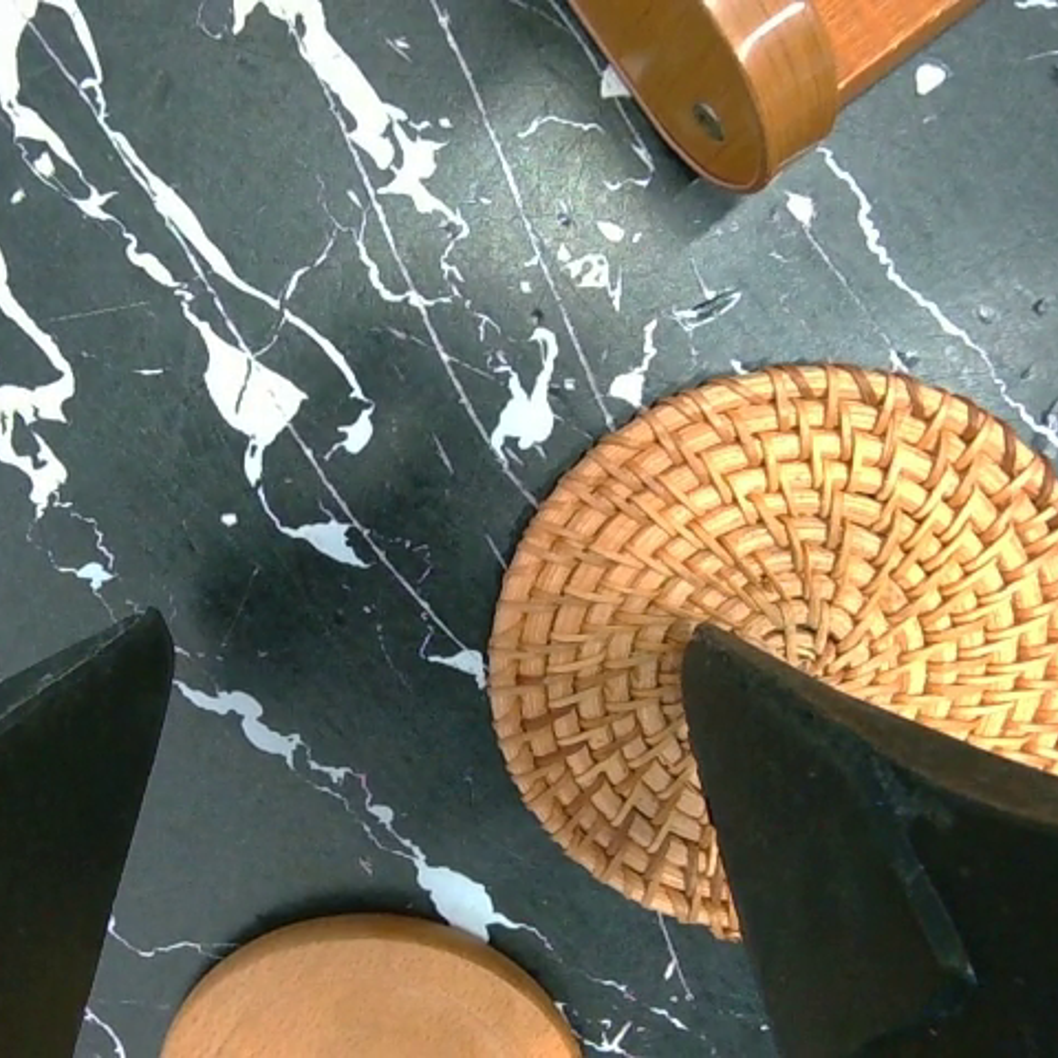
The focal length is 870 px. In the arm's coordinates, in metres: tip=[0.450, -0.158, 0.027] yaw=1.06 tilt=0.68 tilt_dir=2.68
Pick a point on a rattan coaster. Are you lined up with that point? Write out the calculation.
Rattan coaster: pixel (840, 516)
Spot straight below the gripper: (424, 626)
Error right in the image ≈ 0.071 m
Error up in the image ≈ 0.023 m
Image right, in the arm's axes = (cos(yaw), sin(yaw)) = (cos(1.06), sin(1.06)) = (0.489, 0.872)
Image up, in the arm's axes = (-sin(yaw), cos(yaw)) = (-0.872, 0.489)
Move = error right × image right + error up × image up = 0.071 × (0.489, 0.872) + 0.023 × (-0.872, 0.489) = (0.015, 0.073) m
Target = tip + move = (0.450, -0.158) + (0.015, 0.073) = (0.465, -0.085) m
Length of the move = √(0.015² + 0.073²) = 0.075 m
Lined up (within 0.02 m)? 0.075 ≥ 0.02, so no
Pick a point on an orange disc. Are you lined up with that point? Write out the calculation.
Orange disc: pixel (366, 986)
Spot straight below the gripper: (424, 626)
Error right in the image ≈ -0.011 m
Error up in the image ≈ -0.073 m
Image right, in the arm's axes = (cos(yaw), sin(yaw)) = (cos(1.06), sin(1.06)) = (0.489, 0.872)
Image up, in the arm's axes = (-sin(yaw), cos(yaw)) = (-0.872, 0.489)
Move = error right × image right + error up × image up = -0.011 × (0.489, 0.872) + (-0.073) × (-0.872, 0.489) = (0.058, -0.045) m
Target = tip + move = (0.450, -0.158) + (0.058, -0.045) = (0.508, -0.203) m
Length of the move = √(0.058² + (-0.045)²) = 0.073 m
Lined up (within 0.02 m)? 0.073 ≥ 0.02, so no
